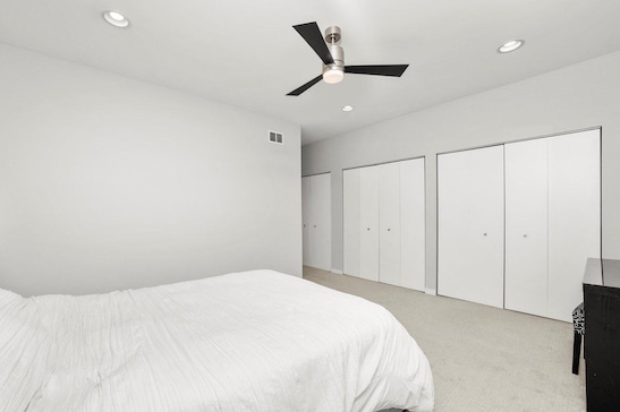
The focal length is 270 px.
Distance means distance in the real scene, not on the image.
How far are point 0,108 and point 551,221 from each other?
5.28m

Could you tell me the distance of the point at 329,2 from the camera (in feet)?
6.11

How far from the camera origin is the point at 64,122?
95.0 inches

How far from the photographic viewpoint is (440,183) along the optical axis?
12.5 ft

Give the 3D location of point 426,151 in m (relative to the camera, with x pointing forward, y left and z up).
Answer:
(3.93, -1.64, 0.78)

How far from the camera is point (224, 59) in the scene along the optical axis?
254 centimetres

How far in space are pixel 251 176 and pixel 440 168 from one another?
2.62 metres

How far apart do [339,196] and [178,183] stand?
2.94 metres

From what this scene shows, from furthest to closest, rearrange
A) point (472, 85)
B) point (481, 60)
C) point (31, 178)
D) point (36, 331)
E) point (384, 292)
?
1. point (384, 292)
2. point (472, 85)
3. point (481, 60)
4. point (31, 178)
5. point (36, 331)

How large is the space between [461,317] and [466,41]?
8.96ft

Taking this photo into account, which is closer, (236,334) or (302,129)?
(236,334)

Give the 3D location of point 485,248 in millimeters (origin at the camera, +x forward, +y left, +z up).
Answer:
(3430, -2151, -528)

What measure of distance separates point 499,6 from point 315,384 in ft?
8.65

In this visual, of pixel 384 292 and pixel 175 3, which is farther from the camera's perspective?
pixel 384 292

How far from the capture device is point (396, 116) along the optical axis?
4207 millimetres

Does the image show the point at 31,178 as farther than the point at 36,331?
Yes

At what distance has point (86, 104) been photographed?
2.53 metres

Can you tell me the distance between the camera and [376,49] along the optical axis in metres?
2.39

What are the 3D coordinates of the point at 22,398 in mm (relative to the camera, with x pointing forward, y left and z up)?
(760, 863, -578)

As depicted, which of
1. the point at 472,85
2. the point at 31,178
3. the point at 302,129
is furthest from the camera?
the point at 302,129

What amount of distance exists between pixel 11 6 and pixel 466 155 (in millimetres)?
4512

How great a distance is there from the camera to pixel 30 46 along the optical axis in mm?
2238

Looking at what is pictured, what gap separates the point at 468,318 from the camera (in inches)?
119
